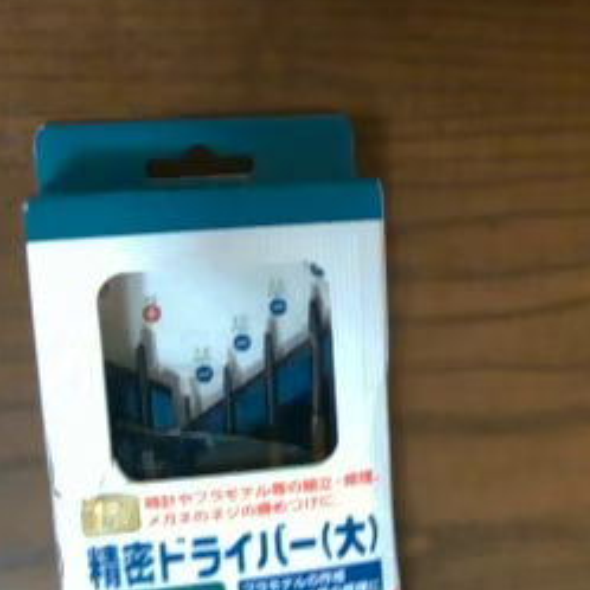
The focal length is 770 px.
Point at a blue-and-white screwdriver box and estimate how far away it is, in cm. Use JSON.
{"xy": [202, 219], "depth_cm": 16.2}
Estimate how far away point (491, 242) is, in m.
0.197
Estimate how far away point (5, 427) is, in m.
0.179
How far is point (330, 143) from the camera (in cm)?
18.5
